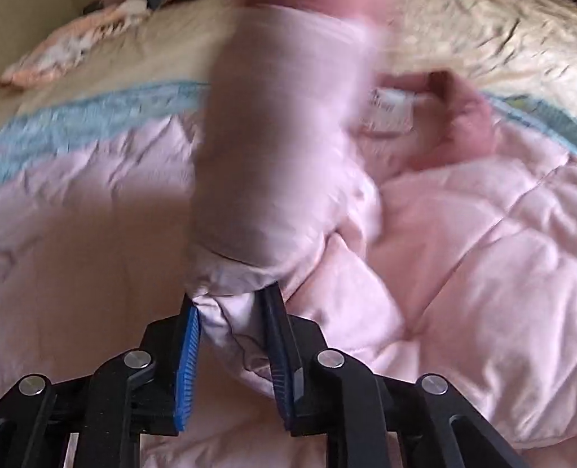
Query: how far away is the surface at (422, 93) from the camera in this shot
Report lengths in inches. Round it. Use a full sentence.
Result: Along the camera's viewing axis, the surface at (422, 93) is 12 in out.
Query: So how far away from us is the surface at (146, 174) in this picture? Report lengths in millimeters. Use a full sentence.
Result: The surface at (146, 174) lies at roughly 265 mm from the camera.
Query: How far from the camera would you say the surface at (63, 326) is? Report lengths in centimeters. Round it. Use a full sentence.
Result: From the lens, the surface at (63, 326) is about 18 cm away.
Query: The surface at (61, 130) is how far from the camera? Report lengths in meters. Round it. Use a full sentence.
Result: In camera coordinates, the surface at (61, 130) has a depth of 0.42 m.
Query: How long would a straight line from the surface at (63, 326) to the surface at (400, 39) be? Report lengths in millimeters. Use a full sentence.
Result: Between the surface at (63, 326) and the surface at (400, 39), the distance is 571 mm.
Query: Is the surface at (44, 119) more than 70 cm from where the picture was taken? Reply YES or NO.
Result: NO.
